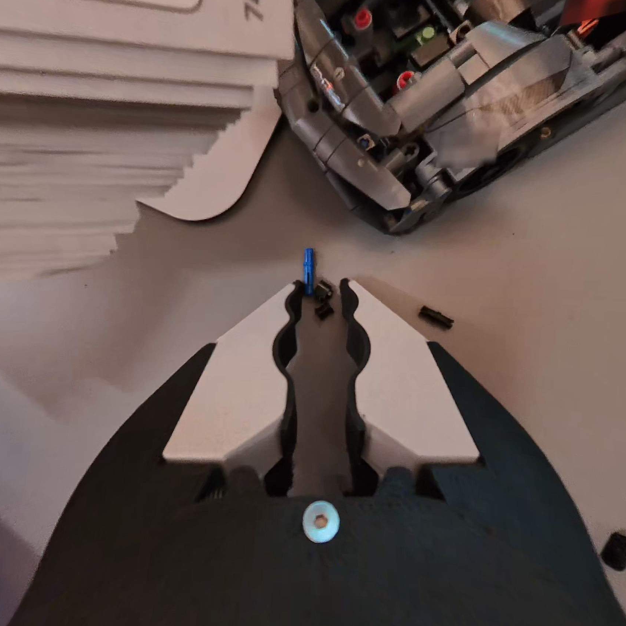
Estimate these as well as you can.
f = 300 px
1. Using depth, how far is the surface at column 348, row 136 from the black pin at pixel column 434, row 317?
That's roughly 3.5 in.
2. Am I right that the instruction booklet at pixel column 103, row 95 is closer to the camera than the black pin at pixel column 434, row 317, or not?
yes
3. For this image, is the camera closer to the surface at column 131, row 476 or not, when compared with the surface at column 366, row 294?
yes
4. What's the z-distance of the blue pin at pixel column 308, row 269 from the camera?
I'd say 5.9 in.
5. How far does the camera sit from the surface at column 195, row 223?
6.5 in from the camera.
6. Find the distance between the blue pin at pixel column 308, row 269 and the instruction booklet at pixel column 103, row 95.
~4.4 in
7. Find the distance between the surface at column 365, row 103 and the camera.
About 4.5 in from the camera.
